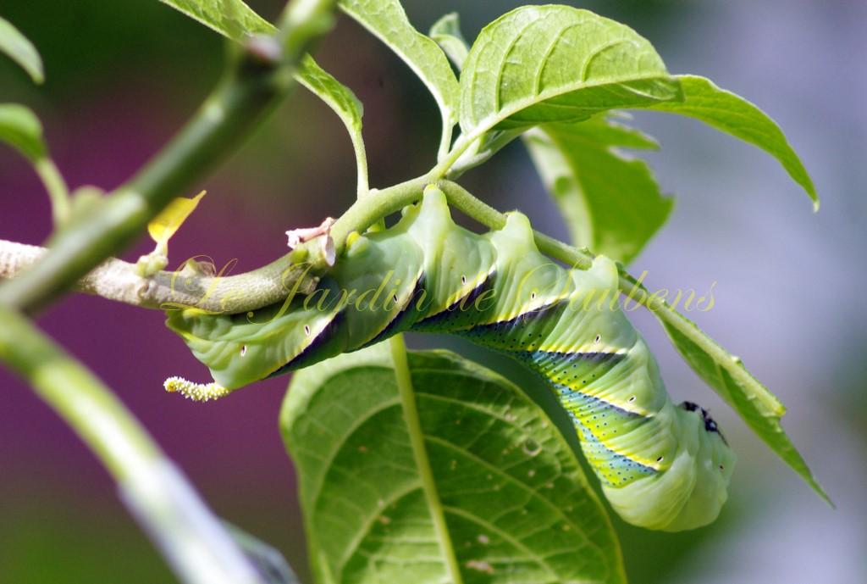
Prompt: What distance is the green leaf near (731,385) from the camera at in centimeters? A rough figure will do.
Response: About 24 centimeters from the camera.

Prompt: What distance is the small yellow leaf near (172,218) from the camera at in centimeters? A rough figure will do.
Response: About 18 centimeters from the camera.

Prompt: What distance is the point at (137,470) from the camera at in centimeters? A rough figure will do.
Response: About 12 centimeters from the camera.

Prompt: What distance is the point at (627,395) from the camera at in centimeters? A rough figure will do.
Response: About 27 centimeters from the camera.

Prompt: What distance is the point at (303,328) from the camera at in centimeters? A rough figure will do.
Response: About 22 centimeters from the camera.

